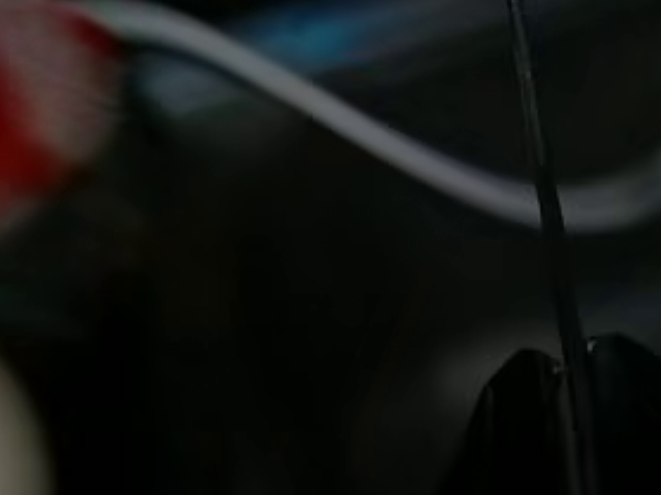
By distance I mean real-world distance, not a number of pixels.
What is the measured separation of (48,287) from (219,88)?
183 mm

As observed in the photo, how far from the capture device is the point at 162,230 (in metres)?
0.334

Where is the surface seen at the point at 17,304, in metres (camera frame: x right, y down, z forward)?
(-0.062, 0.011, 0.205)

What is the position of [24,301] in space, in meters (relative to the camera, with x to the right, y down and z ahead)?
(-0.062, 0.011, 0.207)

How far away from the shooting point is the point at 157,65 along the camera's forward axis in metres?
0.382

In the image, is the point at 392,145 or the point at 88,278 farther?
the point at 392,145

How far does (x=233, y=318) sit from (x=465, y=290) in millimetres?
145

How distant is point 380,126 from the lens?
0.376m

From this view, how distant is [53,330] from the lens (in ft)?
0.709

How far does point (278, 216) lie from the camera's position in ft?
1.217

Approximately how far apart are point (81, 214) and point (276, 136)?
0.549ft

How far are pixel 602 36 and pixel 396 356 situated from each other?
0.169 m

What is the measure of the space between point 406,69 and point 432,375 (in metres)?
0.148

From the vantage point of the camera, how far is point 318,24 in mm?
390

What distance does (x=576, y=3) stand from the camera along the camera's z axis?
1.280 ft

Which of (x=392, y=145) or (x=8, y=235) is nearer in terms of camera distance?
(x=8, y=235)

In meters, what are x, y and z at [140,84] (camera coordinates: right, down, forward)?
(-0.072, -0.063, 0.383)

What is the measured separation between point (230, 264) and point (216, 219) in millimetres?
20

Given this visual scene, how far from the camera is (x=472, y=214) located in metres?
0.407

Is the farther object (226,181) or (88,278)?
(226,181)

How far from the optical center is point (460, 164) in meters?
0.409
